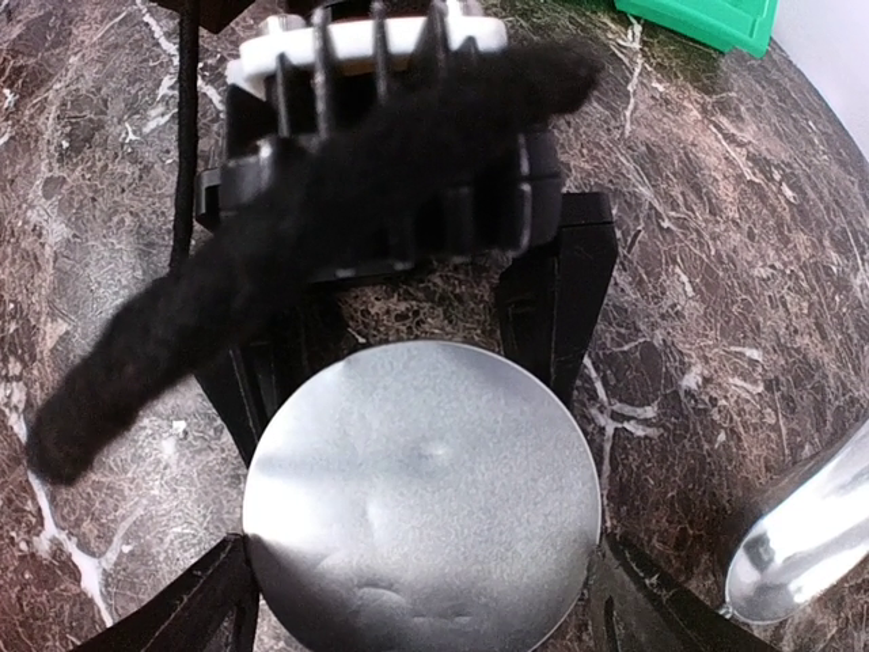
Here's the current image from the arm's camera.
Input: Is the tool tip left of the shiny metal scoop at pixel x=789, y=526? Reply YES or NO.
Output: YES
Input: what in-plane offset gets the end effector aligned with the round silvery lid at pixel x=424, y=496 in the wrist cam view
(in cm) Leave out the unit. Positive means right and up.
Output: 0.0, 1.4
Input: I'm aiming for the green plastic bin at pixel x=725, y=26: left or right from here?
Output: right
Input: Robot, how far forward along the tool axis is the green plastic bin from your fingertips? (in cm) Leave out the unit.
Output: 23.2
